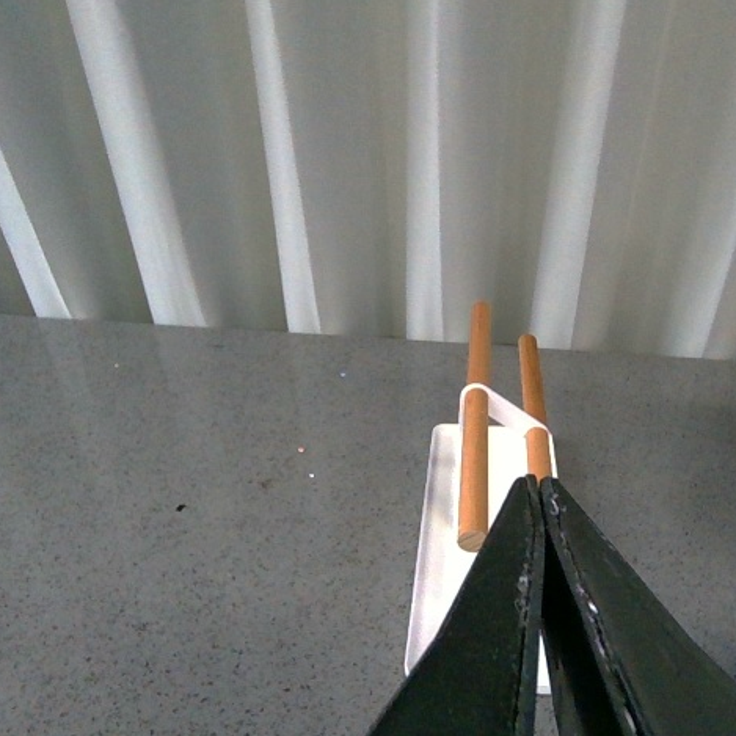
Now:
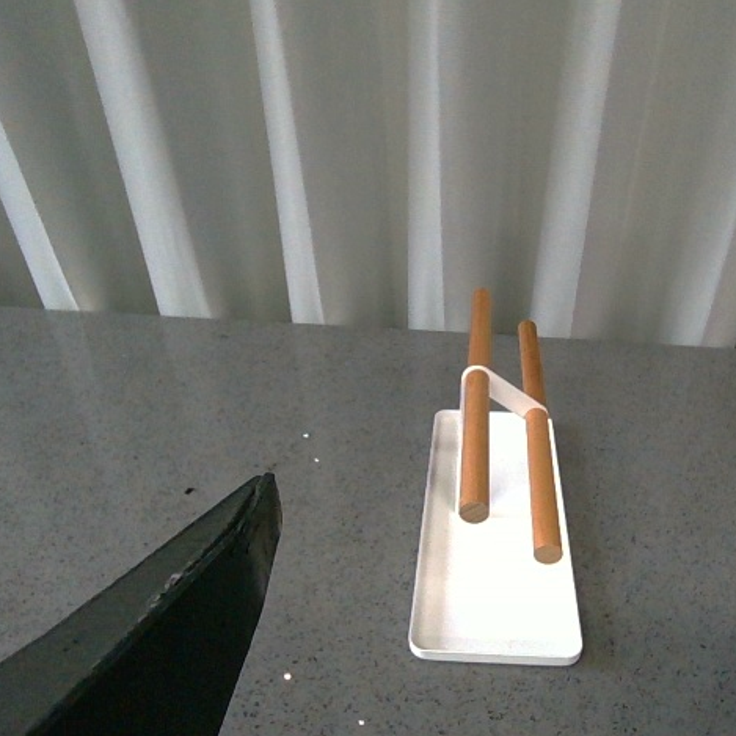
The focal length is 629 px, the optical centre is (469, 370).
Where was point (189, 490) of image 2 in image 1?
[180, 507]
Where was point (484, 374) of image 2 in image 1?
[483, 393]
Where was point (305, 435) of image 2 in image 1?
[300, 449]
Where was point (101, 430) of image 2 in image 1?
[91, 444]
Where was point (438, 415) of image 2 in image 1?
[436, 429]
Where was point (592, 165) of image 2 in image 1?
[594, 175]
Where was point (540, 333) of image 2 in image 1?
[541, 345]
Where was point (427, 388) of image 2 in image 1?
[425, 400]
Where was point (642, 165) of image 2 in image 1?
[644, 175]
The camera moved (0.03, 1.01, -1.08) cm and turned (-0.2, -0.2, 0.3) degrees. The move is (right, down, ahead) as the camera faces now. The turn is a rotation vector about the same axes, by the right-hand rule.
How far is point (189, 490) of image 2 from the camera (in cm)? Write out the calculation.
In image 1: (180, 507)
Lens distortion: small
Corrected for the turn = (180, 507) rotated by (0.2, 0.2, -0.3) degrees = (184, 506)
Disparity in y = 506 - 490 = 16 px
Pixels from centre = 506 - 370 = 136 px
Depth = (focal length · move down - pixels from centre · move ahead) / disparity = (629 · 1.01 - 136 · (-1.08)) / 16 = (635.29 - (-146.88)) / 16 = 782.17 / 16 = 48.9 cm
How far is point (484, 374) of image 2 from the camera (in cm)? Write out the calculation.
In image 1: (483, 393)
Lens distortion: small
Corrected for the turn = (483, 393) rotated by (0.2, 0.2, -0.3) degrees = (485, 391)
Disparity in y = 391 - 374 = 17 px
Pixels from centre = 391 - 370 = 21 px
Depth = (focal length · move down - pixels from centre · move ahead) / disparity = (629 · 1.01 - 21 · (-1.08)) / 17 = (635.29 - (-22.68)) / 17 = 657.97 / 17 = 38.7 cm
